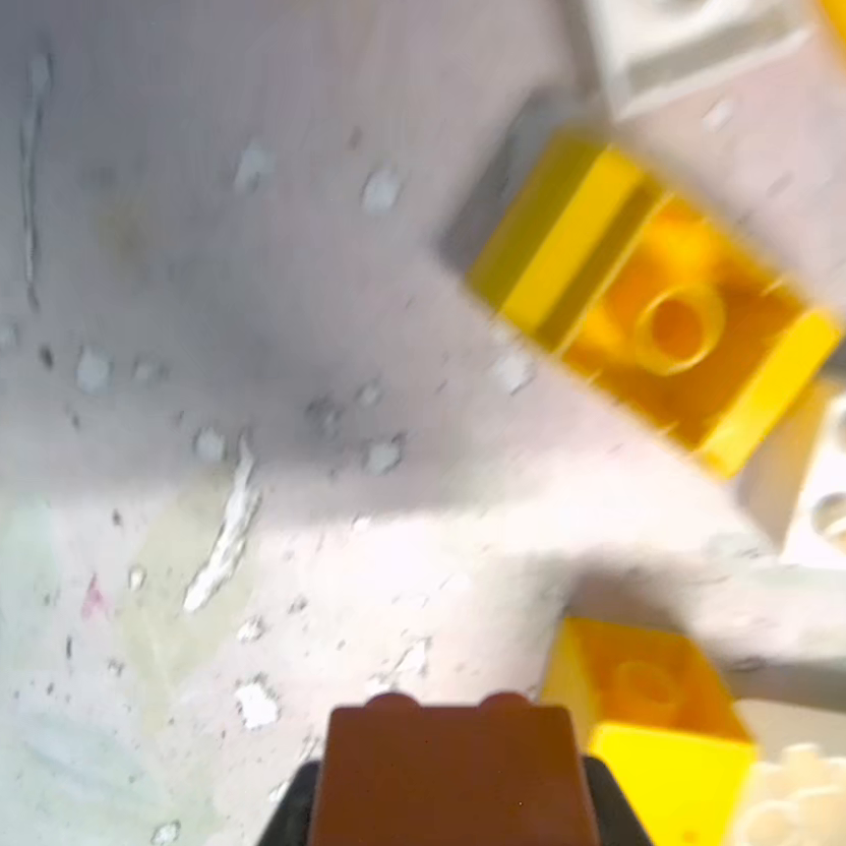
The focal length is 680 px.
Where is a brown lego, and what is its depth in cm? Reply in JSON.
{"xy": [456, 843], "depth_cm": 7.1}
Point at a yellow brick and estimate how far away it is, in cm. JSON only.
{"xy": [639, 686], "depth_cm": 13.4}
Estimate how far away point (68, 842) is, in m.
0.16
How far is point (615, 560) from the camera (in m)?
0.15
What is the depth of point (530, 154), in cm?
12.4
